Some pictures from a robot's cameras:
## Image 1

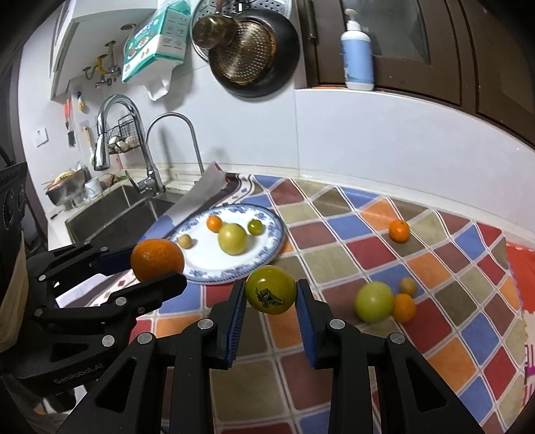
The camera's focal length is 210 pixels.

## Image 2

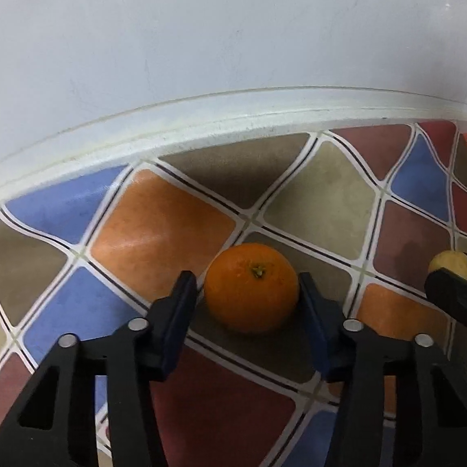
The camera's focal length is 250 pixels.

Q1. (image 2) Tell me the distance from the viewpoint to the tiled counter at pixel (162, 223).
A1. 13.5 cm

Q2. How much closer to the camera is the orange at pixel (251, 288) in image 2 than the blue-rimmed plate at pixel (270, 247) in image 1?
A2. 23.2 cm

